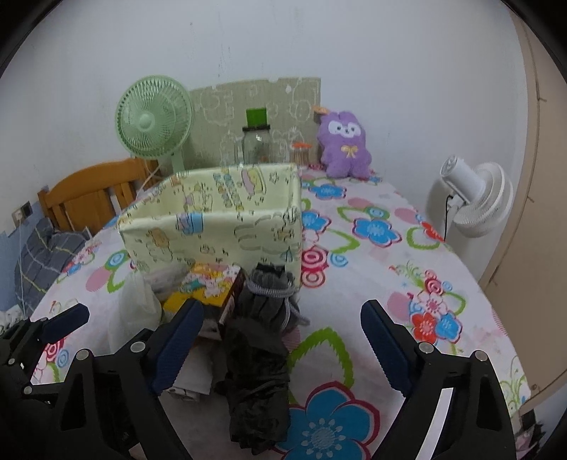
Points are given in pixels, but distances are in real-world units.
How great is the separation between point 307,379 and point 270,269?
0.324 feet

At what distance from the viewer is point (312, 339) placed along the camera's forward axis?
183mm

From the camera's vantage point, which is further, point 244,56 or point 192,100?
point 192,100

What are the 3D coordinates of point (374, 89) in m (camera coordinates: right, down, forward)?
(0.287, -0.474, 0.508)

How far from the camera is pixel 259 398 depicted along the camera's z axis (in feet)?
0.388

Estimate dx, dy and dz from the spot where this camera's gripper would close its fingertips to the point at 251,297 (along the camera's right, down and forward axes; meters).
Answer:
(-0.027, 0.010, 0.050)

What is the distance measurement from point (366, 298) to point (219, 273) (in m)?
0.153

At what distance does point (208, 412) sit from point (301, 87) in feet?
2.365

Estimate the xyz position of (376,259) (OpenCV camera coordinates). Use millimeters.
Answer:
(123, 23, 267)

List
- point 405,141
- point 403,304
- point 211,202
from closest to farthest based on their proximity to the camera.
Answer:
point 403,304 < point 211,202 < point 405,141

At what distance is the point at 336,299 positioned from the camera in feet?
0.719

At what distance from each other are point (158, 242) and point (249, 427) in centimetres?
18.2

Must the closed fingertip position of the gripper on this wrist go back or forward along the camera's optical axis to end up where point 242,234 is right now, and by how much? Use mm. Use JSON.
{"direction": "forward", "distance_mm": 55}

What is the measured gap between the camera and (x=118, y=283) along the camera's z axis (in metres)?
0.248

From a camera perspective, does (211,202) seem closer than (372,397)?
No

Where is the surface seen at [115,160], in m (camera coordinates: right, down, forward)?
(-0.642, -0.318, 0.619)

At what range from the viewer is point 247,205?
1.059 feet

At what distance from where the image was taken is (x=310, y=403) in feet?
0.436

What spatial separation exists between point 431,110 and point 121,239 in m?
0.963

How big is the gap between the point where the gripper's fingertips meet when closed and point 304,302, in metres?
0.097

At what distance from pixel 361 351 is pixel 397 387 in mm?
115

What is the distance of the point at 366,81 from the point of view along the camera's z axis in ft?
1.625

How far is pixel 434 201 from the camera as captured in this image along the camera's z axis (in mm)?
710

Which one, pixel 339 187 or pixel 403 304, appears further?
pixel 339 187

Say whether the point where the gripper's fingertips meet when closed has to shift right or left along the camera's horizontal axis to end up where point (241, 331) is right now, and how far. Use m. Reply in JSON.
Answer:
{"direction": "left", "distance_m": 0.030}

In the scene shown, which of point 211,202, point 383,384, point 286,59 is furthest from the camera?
point 286,59

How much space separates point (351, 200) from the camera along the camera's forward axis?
1.371ft
